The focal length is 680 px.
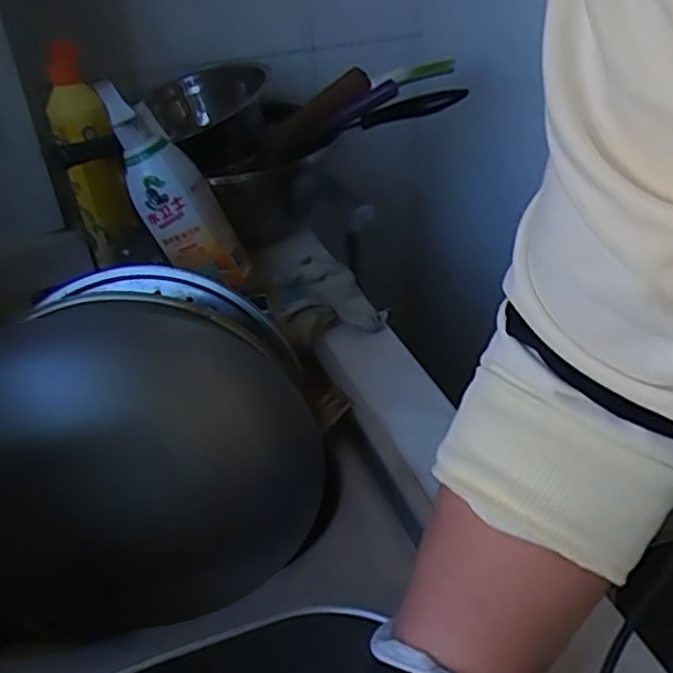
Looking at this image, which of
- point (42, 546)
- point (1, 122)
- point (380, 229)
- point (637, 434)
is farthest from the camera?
point (380, 229)

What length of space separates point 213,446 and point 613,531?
30.6 cm

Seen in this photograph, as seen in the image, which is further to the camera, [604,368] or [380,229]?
[380,229]

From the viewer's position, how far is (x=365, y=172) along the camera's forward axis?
866 mm

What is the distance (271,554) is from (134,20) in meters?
0.599

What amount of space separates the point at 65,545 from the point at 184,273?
0.244 meters

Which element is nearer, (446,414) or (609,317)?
(609,317)

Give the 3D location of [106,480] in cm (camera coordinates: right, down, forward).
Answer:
(-17.2, 10.8, 50.7)

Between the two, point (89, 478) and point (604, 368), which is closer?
point (604, 368)

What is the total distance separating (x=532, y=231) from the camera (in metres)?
0.301

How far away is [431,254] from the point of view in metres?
1.035

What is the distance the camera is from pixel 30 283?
0.776 m

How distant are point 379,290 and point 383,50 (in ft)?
1.237

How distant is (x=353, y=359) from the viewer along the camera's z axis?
0.638 m

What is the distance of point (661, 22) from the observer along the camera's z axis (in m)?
0.197

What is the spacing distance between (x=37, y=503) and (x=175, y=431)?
11.2cm

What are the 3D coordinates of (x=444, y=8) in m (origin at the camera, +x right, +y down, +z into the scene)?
(0.173, -0.525, 1.084)

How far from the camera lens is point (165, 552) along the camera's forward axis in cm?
52.0

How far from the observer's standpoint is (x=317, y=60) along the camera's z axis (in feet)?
3.312

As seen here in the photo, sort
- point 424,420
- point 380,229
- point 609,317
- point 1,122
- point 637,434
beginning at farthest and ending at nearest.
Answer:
point 380,229 → point 1,122 → point 424,420 → point 637,434 → point 609,317

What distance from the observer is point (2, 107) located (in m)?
0.670

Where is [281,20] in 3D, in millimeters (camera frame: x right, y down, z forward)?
(-71, -409, 877)

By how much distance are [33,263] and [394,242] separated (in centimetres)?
49.3
